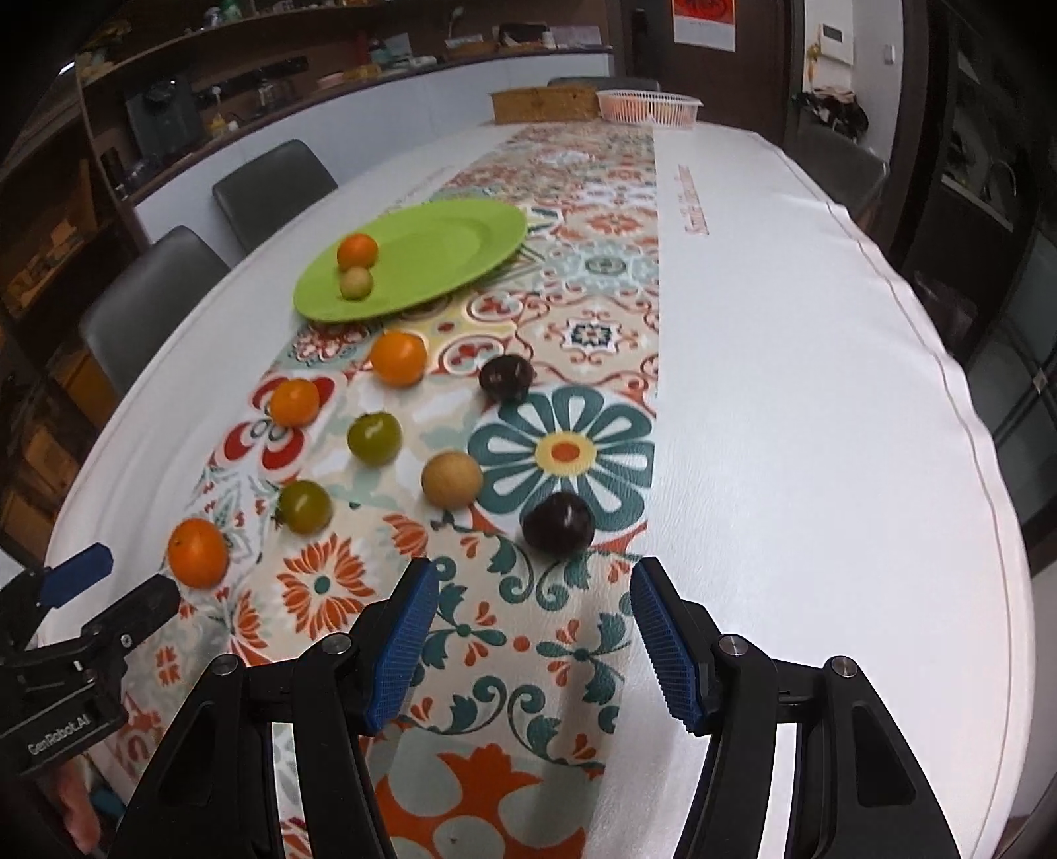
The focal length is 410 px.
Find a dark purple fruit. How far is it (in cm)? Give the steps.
Pixel: (559, 526)
Opposite edges: (534, 546), (588, 507)
Span in the image = sqrt((588 - 534)^2 + (546 - 507)^2) = 67 px
Physical span ≈ 2.7 cm
Distance = focal length * physical span / span in the image = 410 * 2.7 / 67 = 16.5 cm
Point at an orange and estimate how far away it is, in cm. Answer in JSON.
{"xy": [196, 550], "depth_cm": 15.6}
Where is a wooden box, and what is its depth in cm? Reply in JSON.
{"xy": [563, 112], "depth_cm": 72.7}
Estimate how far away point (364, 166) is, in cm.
117.0
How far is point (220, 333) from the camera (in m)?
0.333
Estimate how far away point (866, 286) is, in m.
0.274
